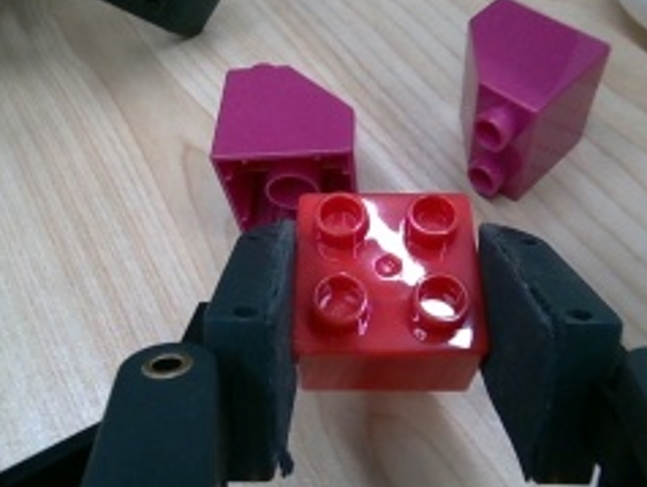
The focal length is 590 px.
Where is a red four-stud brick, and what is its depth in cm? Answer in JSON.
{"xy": [390, 295], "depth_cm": 9.6}
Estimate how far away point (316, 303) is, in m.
0.091
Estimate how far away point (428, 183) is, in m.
0.158
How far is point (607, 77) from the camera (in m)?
0.172
